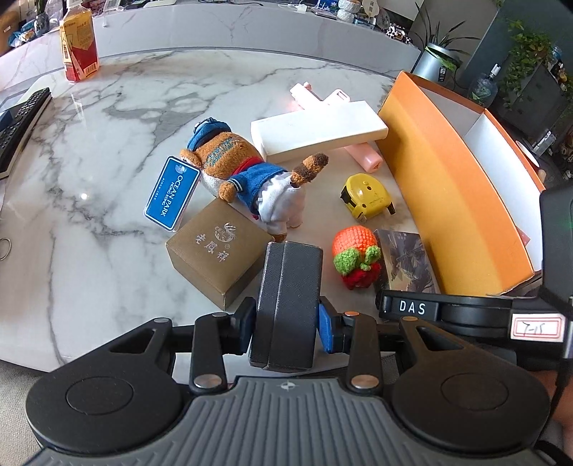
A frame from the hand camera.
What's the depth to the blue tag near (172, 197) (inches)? 8.7 in
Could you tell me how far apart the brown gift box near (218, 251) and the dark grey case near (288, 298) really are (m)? 0.070 m
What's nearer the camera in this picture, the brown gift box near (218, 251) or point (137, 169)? The brown gift box near (218, 251)
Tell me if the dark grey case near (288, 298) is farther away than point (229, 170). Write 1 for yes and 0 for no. 0
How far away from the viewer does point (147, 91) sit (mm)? 333 mm
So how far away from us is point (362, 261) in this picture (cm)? 21.3 cm
